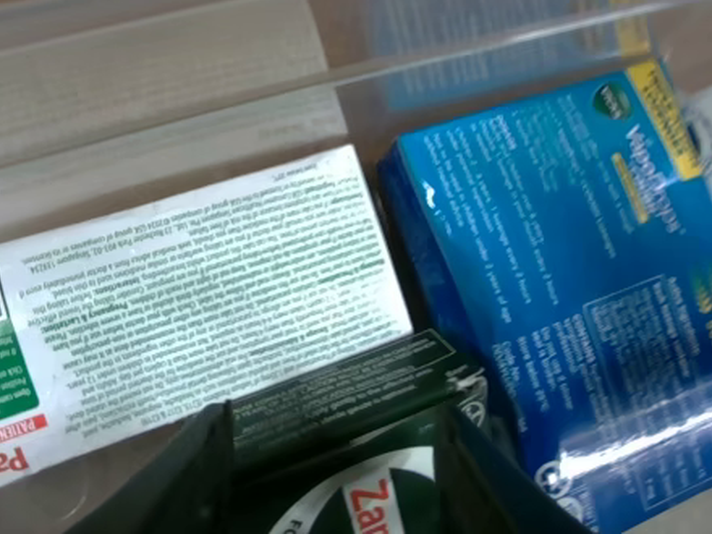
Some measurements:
gap between jaw tips and the blue box at pixel (547,194) in centimetres? A rough figure will do.
8 centimetres

For the fingertips to meet the container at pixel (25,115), what sideways, vertical and forward/back shift is required in centimetres? A rough figure will do.
left 9 centimetres, then up 4 centimetres, then forward 8 centimetres

